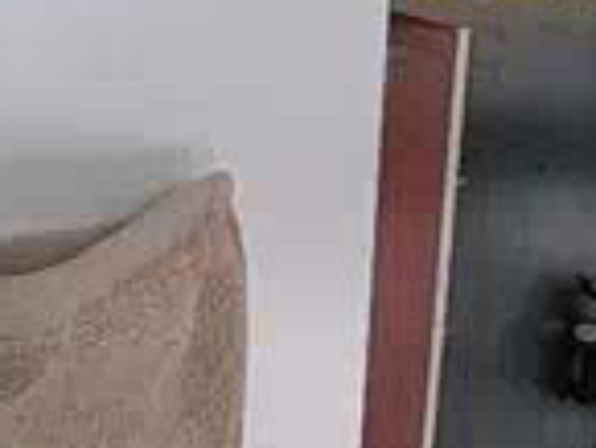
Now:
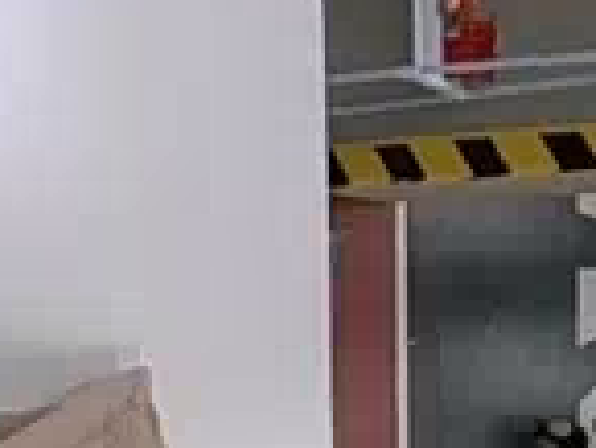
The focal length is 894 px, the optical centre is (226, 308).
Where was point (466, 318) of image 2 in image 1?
[520, 166]
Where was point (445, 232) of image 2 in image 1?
[508, 70]
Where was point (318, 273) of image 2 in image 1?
out of view
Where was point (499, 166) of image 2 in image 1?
out of view
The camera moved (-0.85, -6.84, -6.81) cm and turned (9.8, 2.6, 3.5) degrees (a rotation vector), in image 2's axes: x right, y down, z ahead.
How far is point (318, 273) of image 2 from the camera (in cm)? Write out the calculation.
Same point in image 1: out of view, so can't triangulate
Estimated depth: about 50.9 cm
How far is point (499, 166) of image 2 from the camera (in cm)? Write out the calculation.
Same point in image 1: out of view, so can't triangulate
Estimated depth: about 197.2 cm
